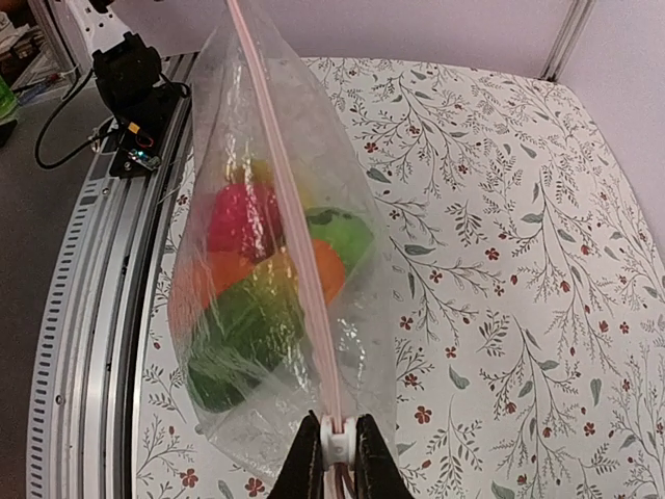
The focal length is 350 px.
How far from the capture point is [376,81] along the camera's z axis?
53.2 centimetres

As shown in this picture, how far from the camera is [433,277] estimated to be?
1.206 ft

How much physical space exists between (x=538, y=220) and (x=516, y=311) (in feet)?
0.449

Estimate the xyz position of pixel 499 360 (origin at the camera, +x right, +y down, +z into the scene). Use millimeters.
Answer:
(169, 116, 323)

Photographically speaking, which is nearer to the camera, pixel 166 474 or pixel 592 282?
pixel 166 474

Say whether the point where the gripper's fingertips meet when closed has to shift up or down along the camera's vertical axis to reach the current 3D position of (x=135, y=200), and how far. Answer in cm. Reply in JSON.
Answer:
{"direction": "up", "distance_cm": 11.3}

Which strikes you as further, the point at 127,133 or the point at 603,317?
the point at 127,133

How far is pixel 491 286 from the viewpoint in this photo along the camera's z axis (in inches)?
14.29

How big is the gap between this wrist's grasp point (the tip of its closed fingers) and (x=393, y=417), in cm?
22.7

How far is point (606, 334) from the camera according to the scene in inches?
13.11

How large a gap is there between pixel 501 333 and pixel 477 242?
0.358 feet

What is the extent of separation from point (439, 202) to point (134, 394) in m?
0.404

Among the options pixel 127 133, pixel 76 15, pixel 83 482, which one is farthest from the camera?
pixel 127 133

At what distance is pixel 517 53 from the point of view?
0.598 metres

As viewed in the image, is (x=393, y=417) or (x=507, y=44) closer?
(x=393, y=417)

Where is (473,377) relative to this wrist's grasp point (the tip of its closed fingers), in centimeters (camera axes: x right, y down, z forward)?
(13.6, 7.7, 22.2)

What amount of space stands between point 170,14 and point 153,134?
0.916ft

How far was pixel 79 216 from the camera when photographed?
0.393 metres

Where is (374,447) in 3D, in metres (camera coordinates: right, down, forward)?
(0.010, 0.047, 0.074)

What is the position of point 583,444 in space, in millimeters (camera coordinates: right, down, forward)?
(268, 212, 273)

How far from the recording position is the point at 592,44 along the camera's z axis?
481mm

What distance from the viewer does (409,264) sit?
37.4 cm

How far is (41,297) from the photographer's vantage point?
13.20 inches

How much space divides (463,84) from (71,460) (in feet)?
2.517

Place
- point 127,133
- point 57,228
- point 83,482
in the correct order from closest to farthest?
1. point 83,482
2. point 57,228
3. point 127,133

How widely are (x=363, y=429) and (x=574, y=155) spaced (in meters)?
0.585

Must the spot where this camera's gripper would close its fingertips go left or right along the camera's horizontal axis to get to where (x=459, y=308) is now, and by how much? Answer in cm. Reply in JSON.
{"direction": "right", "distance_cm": 13.0}
